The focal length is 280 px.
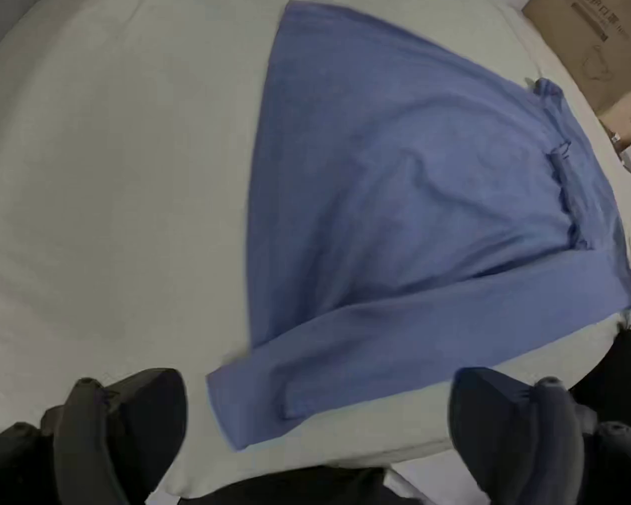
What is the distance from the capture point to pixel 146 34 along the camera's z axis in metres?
0.218

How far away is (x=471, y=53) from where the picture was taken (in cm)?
34.1

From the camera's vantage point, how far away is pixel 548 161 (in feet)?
1.000

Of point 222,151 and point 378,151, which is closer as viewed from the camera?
point 222,151

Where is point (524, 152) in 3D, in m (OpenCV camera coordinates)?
(0.278, -0.132, 0.294)

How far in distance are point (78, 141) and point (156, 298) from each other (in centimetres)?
16.1

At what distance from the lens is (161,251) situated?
174 millimetres

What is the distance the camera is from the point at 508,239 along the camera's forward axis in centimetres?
24.6

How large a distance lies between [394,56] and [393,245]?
24.2 cm

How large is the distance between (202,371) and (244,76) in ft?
0.811

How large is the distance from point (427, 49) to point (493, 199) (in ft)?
0.772

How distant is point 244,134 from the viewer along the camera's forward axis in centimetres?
20.9

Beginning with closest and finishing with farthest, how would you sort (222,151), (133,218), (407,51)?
1. (133,218)
2. (222,151)
3. (407,51)

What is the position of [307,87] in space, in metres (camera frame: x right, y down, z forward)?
(-0.007, -0.153, 0.235)

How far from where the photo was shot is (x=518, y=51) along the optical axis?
42.6 cm

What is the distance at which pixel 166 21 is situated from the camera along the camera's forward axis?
9.00 inches

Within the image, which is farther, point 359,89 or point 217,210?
point 359,89

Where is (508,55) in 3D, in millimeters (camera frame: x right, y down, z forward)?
(393, -397, 393)

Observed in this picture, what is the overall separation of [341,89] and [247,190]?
0.466ft

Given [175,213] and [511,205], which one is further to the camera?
[511,205]

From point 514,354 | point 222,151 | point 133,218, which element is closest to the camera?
point 133,218

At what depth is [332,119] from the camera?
0.231 m

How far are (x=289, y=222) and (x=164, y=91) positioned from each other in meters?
0.169
